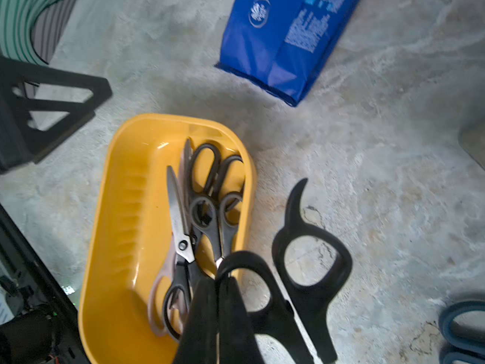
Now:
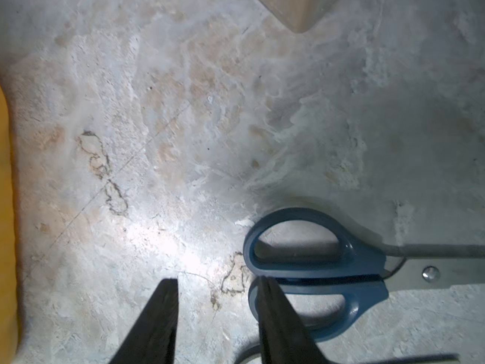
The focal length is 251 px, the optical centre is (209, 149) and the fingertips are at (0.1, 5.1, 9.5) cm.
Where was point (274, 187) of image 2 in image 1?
[466, 282]
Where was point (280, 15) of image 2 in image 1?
out of view
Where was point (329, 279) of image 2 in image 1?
out of view
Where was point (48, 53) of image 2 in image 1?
[289, 149]
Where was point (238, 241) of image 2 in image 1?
[430, 314]
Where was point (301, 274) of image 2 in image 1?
out of view
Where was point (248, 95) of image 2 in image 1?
[449, 212]
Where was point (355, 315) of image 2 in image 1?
out of view
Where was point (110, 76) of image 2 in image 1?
[336, 175]
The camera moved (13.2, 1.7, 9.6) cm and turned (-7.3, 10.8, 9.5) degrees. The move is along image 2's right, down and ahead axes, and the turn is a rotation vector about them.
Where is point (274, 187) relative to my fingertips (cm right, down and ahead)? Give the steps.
Match in image 1: (466, 282)
Lens distortion: small
Without the rotation = (466, 282) rotated by (7.3, -10.8, -9.5) degrees = (388, 196)
Disparity in x = 388 - 274 = 114 px
Pixels from centre = 388 - 209 = 179 px
Depth = (focal length × move right - pixels from centre × move ahead) / disparity = (251 × 13.2 - 179 × 9.6) / 114 = (3313.2 - 1718.4) / 114 = 1594.8 / 114 = 14.0 cm
Right of the camera = (x - centre x) × depth / focal length = (274 - 209) × 14.0 / 251 = 3.6 cm
Down from the camera = (y - centre y) × depth / focal length = (187 - 149) × 14.0 / 251 = 2.1 cm
Offset = (right, down, depth) - fingertips = (3.6, 2.1, 14.0) - (0.1, 5.1, 9.5) = (3.5, -3.0, 4.5) cm
If I closed now, would that point be between the fingertips? no
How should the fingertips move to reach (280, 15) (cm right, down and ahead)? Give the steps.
Match in image 1: out of view, so can't triangulate
Depth ≈ 12.4 cm
Right of the camera ≈ 3.5 cm
Down from the camera ≈ -6.1 cm
Offset = (right, down, depth) - fingertips = (3.5, -6.1, 12.4) - (0.1, 5.1, 9.5) = (3.4, -11.2, 2.9) cm
If I closed now, would that point be between the fingertips? no
